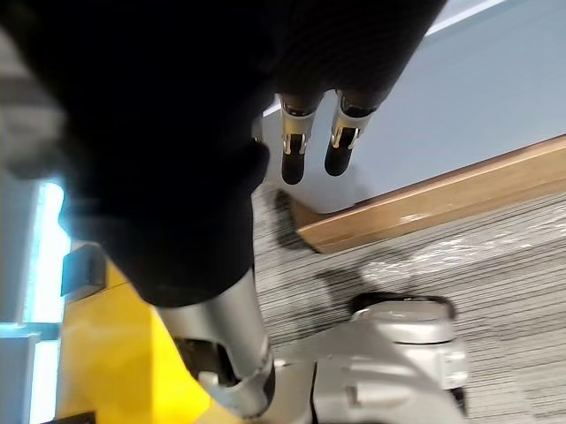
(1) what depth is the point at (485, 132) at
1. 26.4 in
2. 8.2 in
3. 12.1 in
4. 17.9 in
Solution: 3. 12.1 in
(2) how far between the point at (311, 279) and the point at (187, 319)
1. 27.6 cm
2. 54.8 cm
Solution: 2. 54.8 cm
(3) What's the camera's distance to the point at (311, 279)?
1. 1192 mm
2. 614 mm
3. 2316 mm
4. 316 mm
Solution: 2. 614 mm
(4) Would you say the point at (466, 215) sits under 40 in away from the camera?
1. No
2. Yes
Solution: 2. Yes
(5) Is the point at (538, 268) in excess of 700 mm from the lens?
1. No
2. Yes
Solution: 1. No
